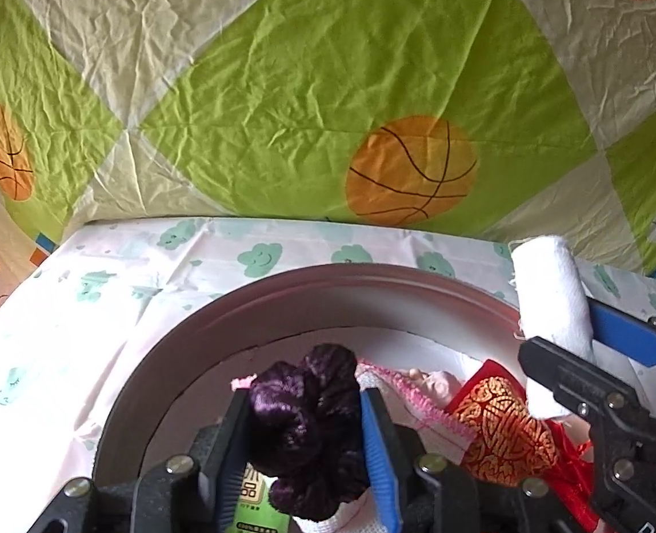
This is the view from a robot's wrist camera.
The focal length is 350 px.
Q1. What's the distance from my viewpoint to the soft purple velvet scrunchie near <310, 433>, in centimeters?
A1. 9.6 cm.

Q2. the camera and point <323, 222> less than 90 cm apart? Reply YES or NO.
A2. YES.

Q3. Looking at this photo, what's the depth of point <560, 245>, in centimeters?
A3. 13.0 cm.

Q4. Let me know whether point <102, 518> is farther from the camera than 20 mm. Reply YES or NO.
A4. YES.

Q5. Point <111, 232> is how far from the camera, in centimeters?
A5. 40.1 cm.

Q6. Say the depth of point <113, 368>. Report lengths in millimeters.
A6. 222 mm.

